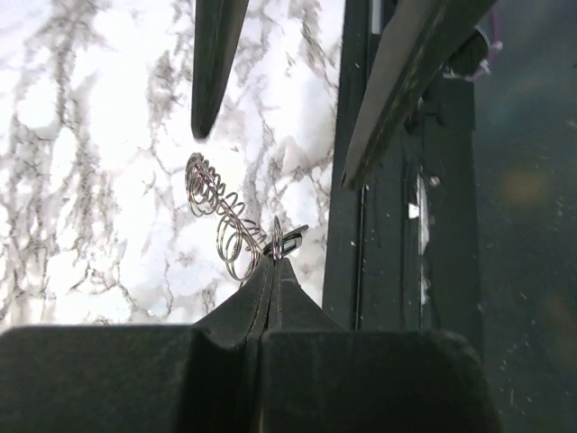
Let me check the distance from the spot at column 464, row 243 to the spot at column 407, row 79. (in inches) 12.8
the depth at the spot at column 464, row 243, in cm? 37.2
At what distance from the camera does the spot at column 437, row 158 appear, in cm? 39.6
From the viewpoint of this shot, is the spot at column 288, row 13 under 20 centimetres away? no
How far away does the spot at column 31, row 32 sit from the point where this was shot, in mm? 413
